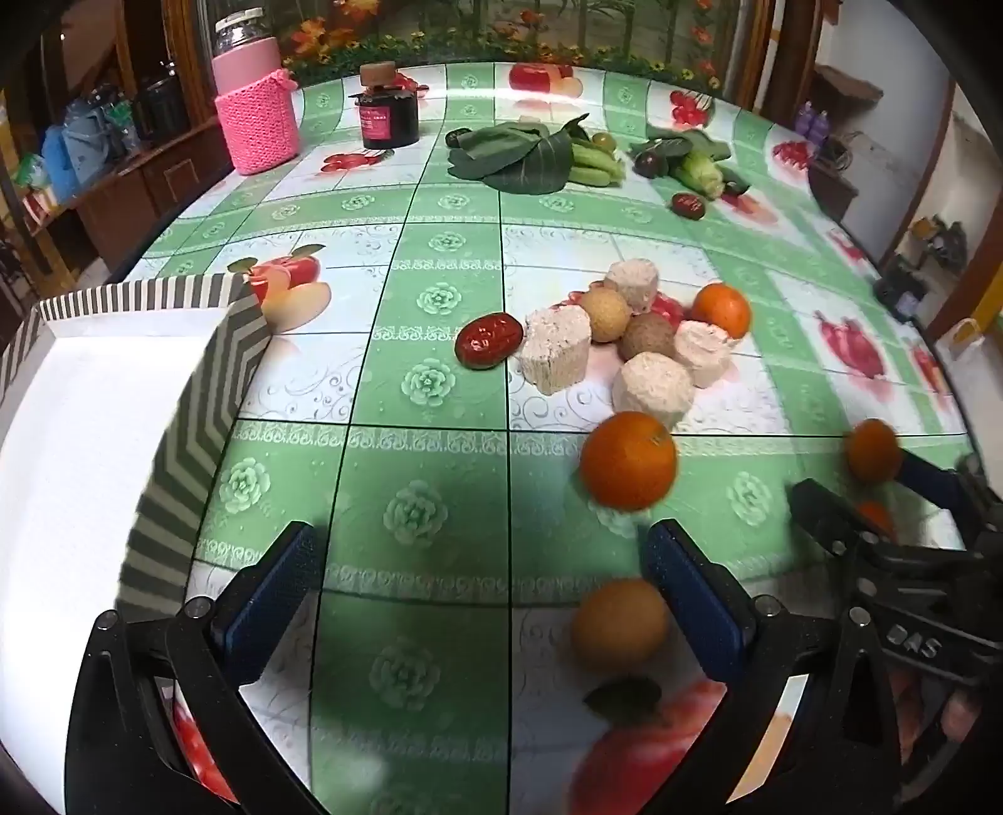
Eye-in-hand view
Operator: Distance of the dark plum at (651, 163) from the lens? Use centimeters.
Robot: 27.1cm.
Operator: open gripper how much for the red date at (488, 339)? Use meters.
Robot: 0.019m.
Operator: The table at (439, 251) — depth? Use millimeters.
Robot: 195mm.
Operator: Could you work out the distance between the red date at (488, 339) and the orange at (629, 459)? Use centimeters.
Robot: 6.9cm.
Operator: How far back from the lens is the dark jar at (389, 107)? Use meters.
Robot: 0.262m.
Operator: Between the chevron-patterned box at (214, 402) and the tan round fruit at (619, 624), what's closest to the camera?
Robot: The tan round fruit.
